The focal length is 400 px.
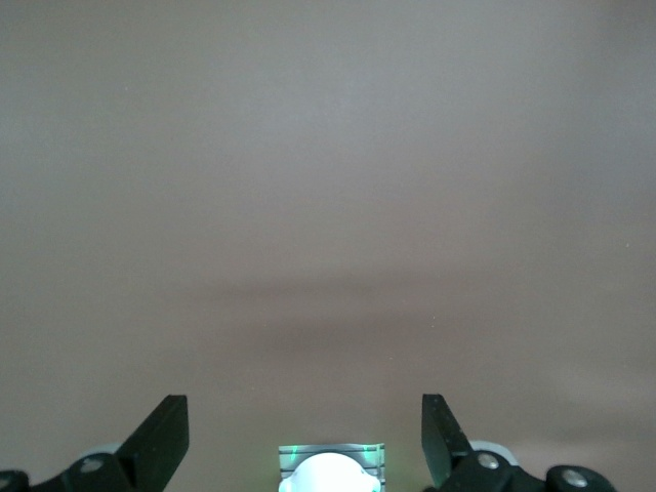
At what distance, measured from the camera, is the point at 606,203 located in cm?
64.0

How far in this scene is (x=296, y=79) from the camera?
60.7 centimetres

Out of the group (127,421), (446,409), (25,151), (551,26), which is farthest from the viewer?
(127,421)

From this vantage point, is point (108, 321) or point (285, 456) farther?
point (285, 456)

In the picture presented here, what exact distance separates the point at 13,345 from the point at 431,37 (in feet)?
2.85

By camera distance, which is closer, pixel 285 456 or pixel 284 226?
pixel 284 226

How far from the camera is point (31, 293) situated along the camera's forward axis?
67.8 cm

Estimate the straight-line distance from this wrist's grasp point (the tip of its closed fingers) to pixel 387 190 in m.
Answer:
0.51

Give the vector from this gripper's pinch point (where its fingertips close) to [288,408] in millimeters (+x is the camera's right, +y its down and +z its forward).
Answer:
(-67, 224, 552)

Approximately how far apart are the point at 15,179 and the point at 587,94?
91.8 centimetres

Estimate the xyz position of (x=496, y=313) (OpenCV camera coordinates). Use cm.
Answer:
(28.3, 10.7, 67.8)

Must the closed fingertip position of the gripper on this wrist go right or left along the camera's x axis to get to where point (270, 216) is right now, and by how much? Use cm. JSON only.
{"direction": "left", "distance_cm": 8.9}

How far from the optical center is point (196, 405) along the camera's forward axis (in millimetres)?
717

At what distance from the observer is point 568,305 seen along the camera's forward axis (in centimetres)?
67.4

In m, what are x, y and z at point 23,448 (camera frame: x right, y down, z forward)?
(-0.574, 0.369, 0.737)

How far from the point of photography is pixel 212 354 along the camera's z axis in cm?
69.7

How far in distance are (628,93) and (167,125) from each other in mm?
718

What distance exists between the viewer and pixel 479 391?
2.318 feet

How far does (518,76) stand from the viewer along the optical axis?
0.60 metres

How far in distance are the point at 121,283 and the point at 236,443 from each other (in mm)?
356

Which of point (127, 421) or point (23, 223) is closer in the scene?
point (23, 223)

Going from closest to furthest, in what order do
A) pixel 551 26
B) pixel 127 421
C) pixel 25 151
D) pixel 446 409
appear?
pixel 446 409 → pixel 551 26 → pixel 25 151 → pixel 127 421

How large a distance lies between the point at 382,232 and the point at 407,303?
131 millimetres

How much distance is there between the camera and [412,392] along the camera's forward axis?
2.323ft

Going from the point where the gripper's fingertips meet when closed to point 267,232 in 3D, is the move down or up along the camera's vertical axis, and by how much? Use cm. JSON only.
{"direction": "up", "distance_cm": 9.2}

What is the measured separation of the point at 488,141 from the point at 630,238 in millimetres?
292

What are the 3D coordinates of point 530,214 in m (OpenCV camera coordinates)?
(0.325, -0.058, 0.645)
